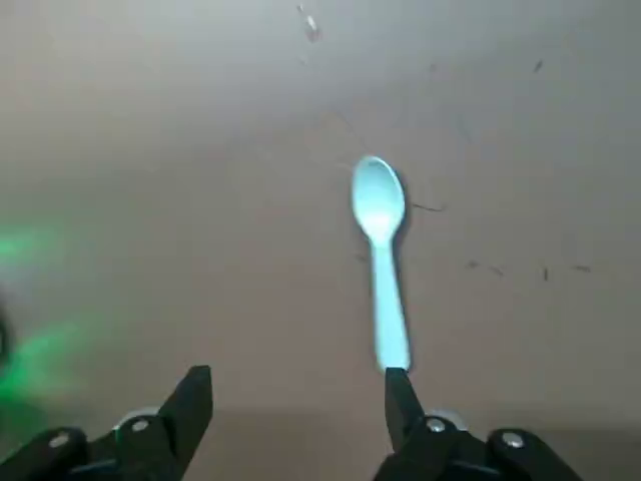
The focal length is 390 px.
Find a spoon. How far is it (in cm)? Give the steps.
Location: (382, 261)
Opposite edges: (377, 157), (383, 368)
Size in the image = sqrt((383 - 377)^2 + (368 - 157)^2) = 211 px
Physical size ≈ 15.6 cm
Distance from the camera = focal length * physical size / size in the image = 390 * 15.6 / 211 = 28.8 cm
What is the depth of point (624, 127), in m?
0.204
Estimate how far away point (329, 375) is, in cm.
31.7
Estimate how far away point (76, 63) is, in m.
0.339
